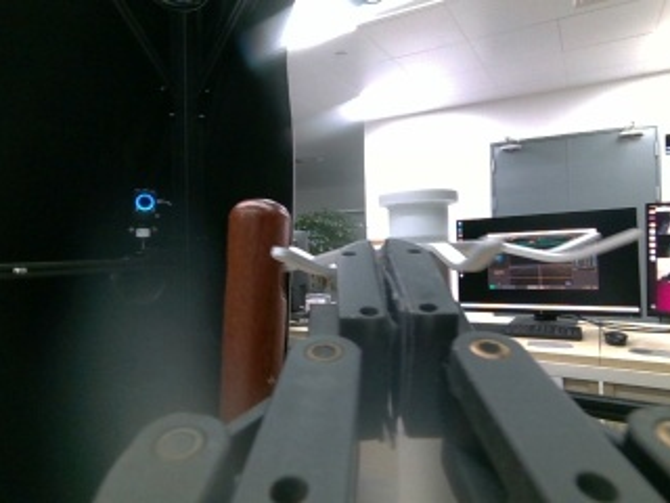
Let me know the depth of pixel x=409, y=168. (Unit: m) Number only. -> 4.60
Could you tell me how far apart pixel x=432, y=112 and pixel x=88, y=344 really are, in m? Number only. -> 3.90
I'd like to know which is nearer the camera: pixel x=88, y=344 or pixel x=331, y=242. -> pixel x=88, y=344
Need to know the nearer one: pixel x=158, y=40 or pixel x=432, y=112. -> pixel x=158, y=40
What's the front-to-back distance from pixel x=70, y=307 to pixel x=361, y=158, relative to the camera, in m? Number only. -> 3.56
